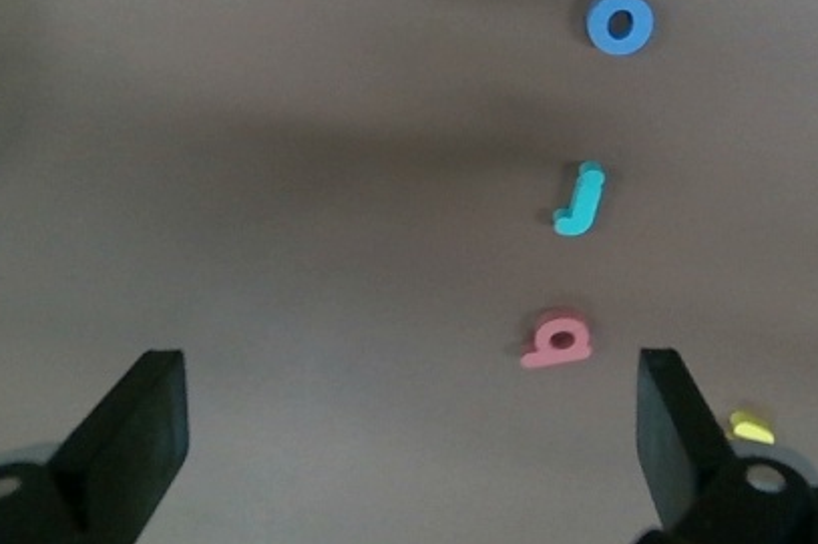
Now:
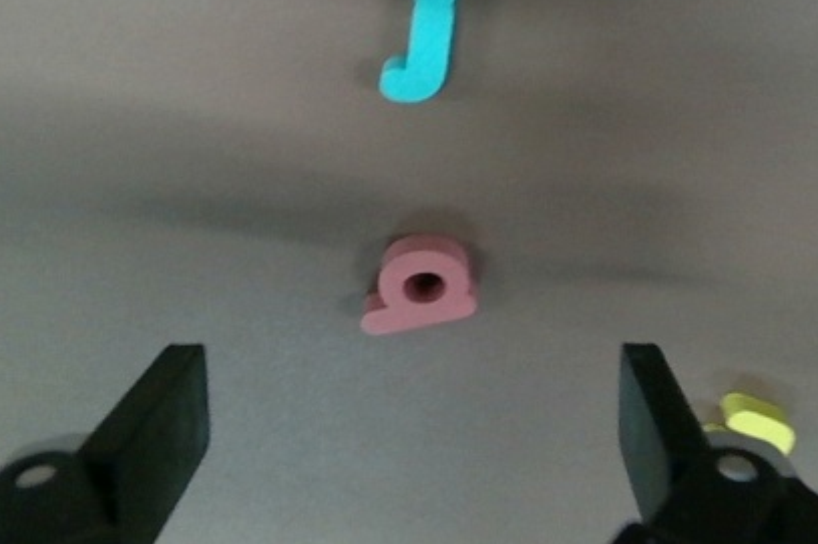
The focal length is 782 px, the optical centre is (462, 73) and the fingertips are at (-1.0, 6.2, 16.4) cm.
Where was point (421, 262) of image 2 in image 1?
[562, 325]
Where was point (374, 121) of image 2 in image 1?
[545, 243]
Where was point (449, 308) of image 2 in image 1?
[575, 353]
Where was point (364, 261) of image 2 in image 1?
[524, 323]
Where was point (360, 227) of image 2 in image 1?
[525, 303]
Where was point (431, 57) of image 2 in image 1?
[585, 211]
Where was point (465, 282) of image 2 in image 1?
[586, 337]
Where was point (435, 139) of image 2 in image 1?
[580, 254]
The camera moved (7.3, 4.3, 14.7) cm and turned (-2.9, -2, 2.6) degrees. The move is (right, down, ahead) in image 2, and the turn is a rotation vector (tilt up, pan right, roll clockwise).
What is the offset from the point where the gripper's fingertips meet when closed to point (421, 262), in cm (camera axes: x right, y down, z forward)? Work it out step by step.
In image 1: (562, 325)
Lens distortion: small
Without the rotation = (562, 325) rotated by (2.9, 2, -2.6) degrees = (599, 278)
Parallax in x = 599 - 421 = 178 px
Pixels from centre = 599 - 462 = 137 px
Depth = (focal length · move right - pixels from centre · move ahead) / parallax = (782 · 7.3 - 137 · 14.7) / 178 = (5708.6 - 2013.9) / 178 = 3694.7 / 178 = 20.8 cm
Right of the camera = (x - centre x) · depth / focal length = (421 - 462) · 20.8 / 782 = -1.1 cm
Down from the camera = (y - centre y) · depth / focal length = (262 - 73) · 20.8 / 782 = 5.0 cm
From the fingertips = (right, down, depth) - fingertips = (-1.1, 5.0, 20.8) - (-1.0, 6.2, 16.4) = (-0.1, -1.2, 4.4) cm
Would the fingertips close on that exact spot? no
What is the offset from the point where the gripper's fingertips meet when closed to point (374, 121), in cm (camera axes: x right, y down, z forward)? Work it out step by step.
In image 1: (545, 243)
Lens distortion: small
Without the rotation = (545, 243) rotated by (2.9, 2, -2.6) degrees = (578, 198)
Parallax in x = 578 - 374 = 204 px
Pixels from centre = 578 - 462 = 116 px
Depth = (focal length · move right - pixels from centre · move ahead) / parallax = (782 · 7.3 - 116 · 14.7) / 204 = (5708.6 - 1705.2) / 204 = 4003.4 / 204 = 19.6 cm
Right of the camera = (x - centre x) · depth / focal length = (374 - 462) · 19.6 / 782 = -2.2 cm
Down from the camera = (y - centre y) · depth / focal length = (121 - 73) · 19.6 / 782 = 1.2 cm
From the fingertips = (right, down, depth) - fingertips = (-2.2, 1.2, 19.6) - (-1.0, 6.2, 16.4) = (-1.2, -5.0, 3.2) cm
Would the fingertips close on that exact spot? no
